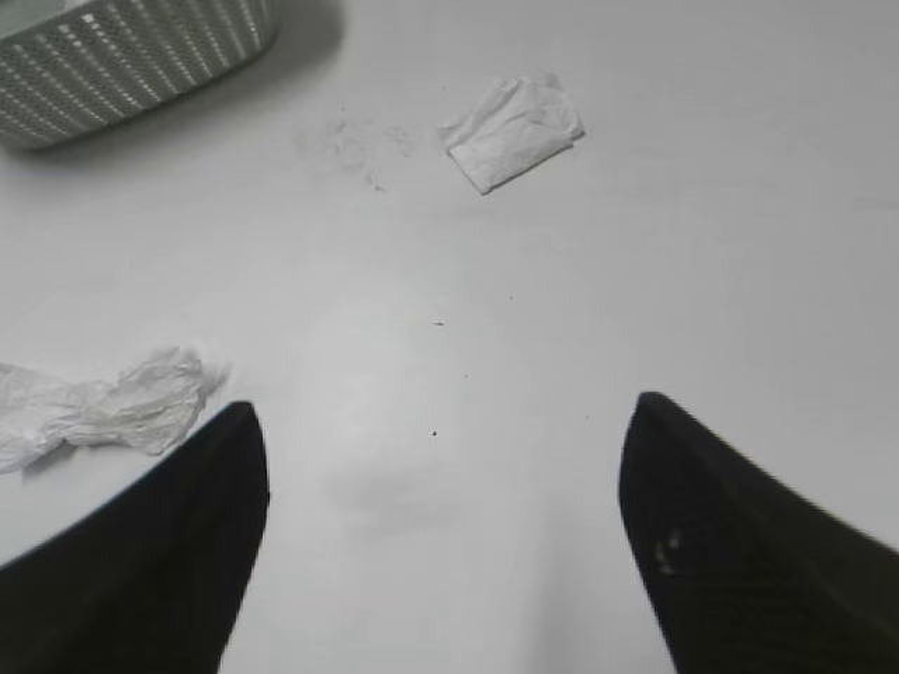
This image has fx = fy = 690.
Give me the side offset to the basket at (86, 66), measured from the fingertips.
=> 164 millimetres to the left
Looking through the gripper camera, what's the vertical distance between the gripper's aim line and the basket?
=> 43 millimetres up
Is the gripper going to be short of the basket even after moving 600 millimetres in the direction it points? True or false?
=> false
